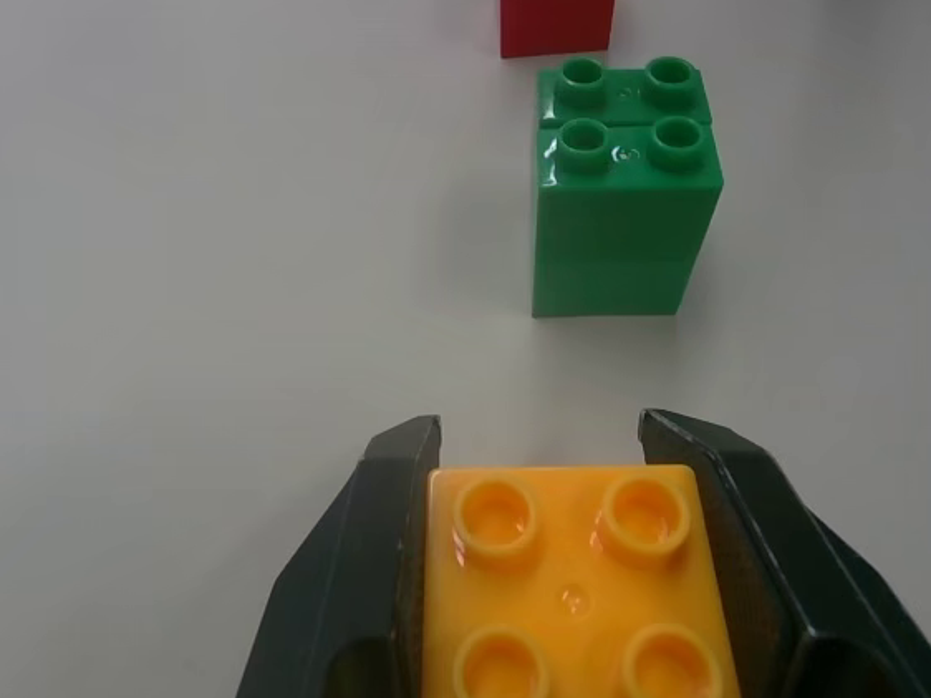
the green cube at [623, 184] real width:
3.0 centimetres
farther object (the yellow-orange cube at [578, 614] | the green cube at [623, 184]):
the green cube
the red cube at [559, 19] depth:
17.2 centimetres
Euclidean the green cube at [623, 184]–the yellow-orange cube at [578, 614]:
6.9 centimetres
